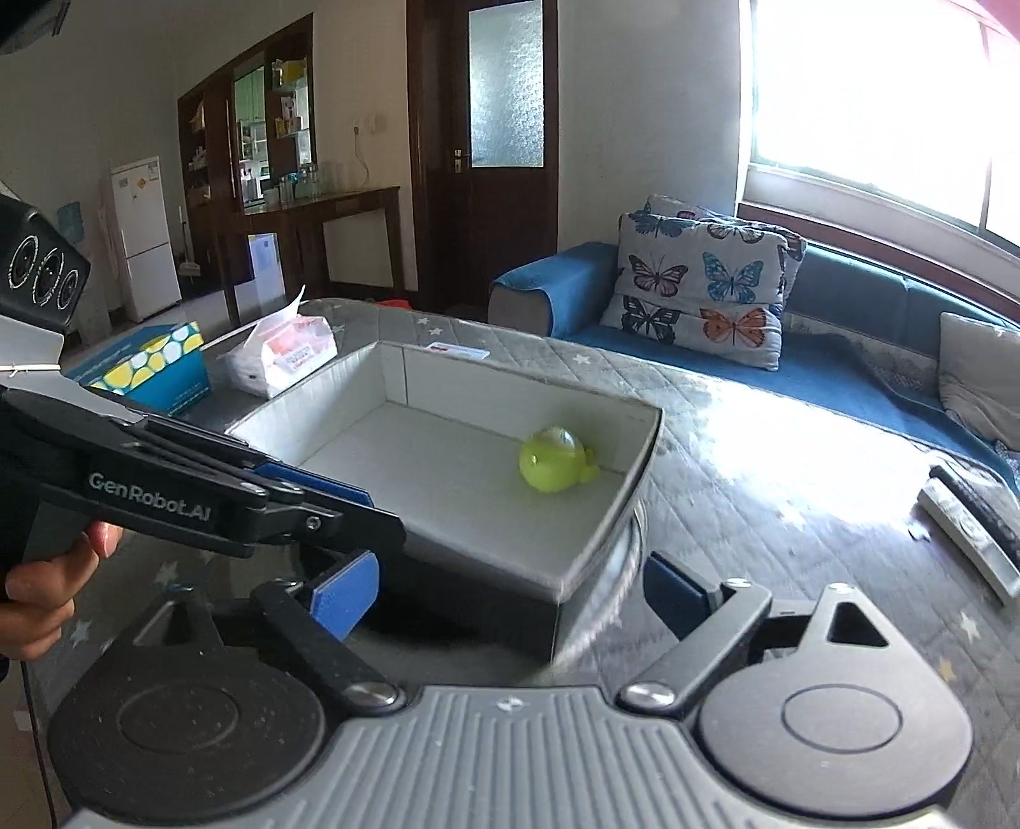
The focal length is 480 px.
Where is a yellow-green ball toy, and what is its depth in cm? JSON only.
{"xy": [554, 462], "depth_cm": 33.7}
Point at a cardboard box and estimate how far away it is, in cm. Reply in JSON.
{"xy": [153, 366], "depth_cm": 42.8}
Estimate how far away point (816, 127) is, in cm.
163.9
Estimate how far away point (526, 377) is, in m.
0.386
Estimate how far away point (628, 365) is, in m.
0.567
